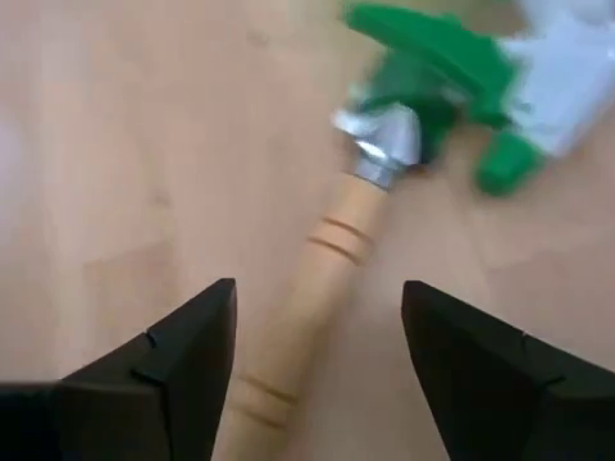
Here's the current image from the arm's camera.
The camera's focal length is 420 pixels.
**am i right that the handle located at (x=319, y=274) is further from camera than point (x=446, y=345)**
yes

